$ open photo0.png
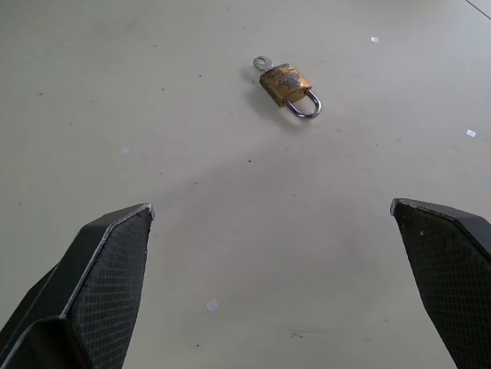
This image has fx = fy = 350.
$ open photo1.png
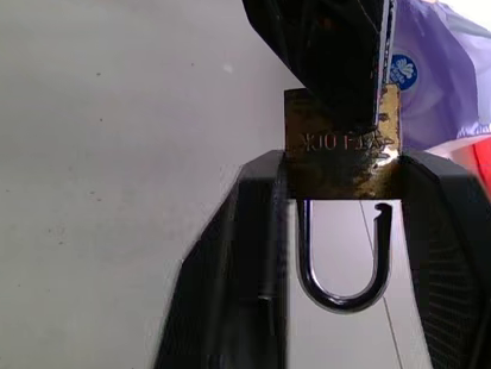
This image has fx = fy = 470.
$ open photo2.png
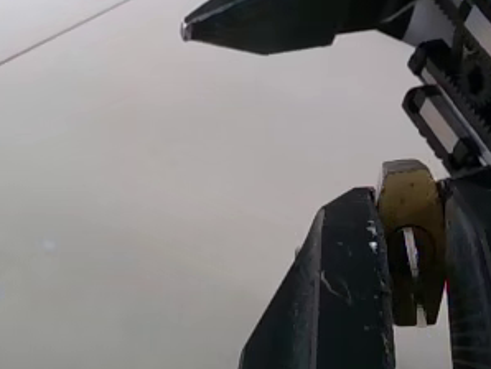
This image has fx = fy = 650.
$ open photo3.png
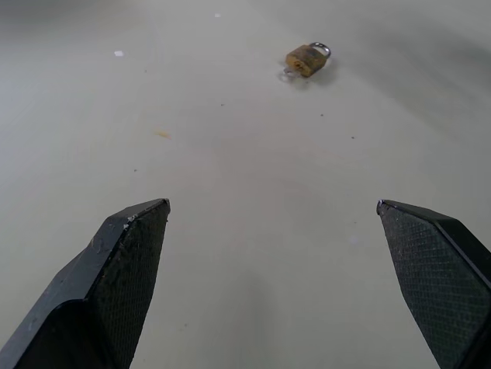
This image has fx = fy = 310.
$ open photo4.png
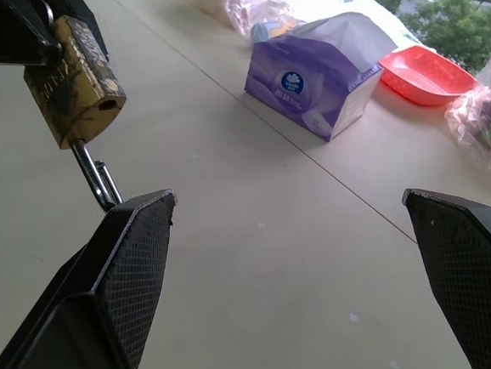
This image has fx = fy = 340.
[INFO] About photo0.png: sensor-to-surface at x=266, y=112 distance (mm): 209
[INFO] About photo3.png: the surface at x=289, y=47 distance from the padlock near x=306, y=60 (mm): 23
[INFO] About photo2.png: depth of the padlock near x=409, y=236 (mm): 93
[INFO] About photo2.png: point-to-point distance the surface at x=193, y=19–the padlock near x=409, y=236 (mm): 97
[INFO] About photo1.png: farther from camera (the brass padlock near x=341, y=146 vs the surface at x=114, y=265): surface at x=114, y=265
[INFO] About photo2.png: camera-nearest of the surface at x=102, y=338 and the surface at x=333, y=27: surface at x=333, y=27
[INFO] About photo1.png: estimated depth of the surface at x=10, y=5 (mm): 198
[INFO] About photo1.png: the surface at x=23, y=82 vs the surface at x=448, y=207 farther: surface at x=23, y=82
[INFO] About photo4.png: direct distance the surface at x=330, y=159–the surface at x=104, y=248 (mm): 298
